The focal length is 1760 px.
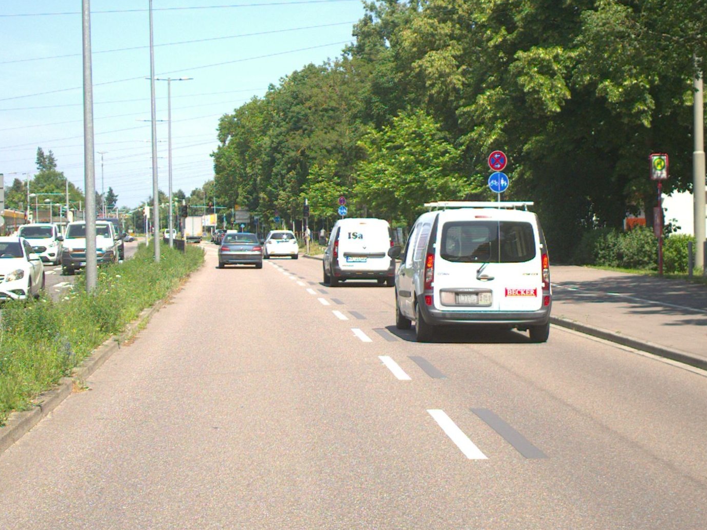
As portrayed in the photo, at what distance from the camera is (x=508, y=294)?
22204 mm

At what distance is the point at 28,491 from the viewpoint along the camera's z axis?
1010 centimetres

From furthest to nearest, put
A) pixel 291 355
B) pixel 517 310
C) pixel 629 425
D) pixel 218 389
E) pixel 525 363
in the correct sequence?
pixel 517 310, pixel 291 355, pixel 525 363, pixel 218 389, pixel 629 425

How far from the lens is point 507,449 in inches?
477

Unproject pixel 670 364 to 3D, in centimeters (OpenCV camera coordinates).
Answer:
(344, 108, 1930)

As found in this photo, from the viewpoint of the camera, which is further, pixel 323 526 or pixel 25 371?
pixel 25 371

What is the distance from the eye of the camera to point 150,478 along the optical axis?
35.5ft

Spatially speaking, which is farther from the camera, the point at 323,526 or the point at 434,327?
the point at 434,327

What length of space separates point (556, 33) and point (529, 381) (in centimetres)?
4076

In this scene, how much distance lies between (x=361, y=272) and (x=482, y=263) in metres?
22.9

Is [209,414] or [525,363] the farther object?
[525,363]

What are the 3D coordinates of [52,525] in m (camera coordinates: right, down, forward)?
(-1.54, 1.33, 8.99)

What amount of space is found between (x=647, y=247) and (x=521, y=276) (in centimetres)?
3408

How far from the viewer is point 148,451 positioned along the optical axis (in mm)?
12022

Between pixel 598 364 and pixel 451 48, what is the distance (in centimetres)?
6154

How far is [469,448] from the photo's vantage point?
477 inches

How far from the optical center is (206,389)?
16404 mm

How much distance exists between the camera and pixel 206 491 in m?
10.3

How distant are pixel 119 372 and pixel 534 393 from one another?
15.2 feet

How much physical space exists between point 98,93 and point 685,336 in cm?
1007

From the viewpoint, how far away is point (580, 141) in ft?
216

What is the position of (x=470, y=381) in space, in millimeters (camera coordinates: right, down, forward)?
(1139, 1132, 17265)

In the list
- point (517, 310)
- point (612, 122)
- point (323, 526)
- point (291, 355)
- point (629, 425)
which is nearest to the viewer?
point (323, 526)
